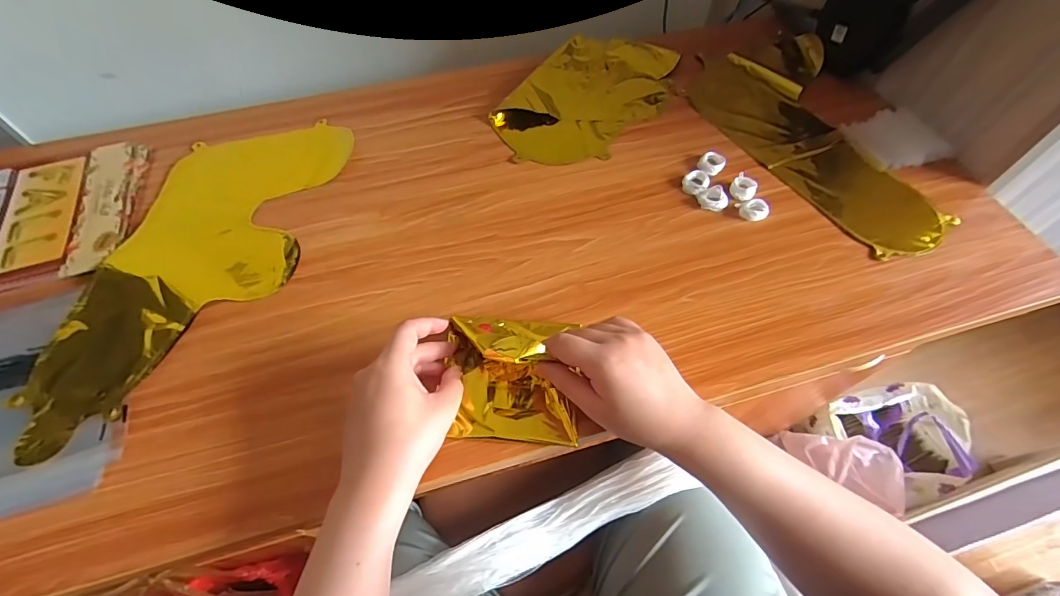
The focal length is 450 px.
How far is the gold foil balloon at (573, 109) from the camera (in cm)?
61.4
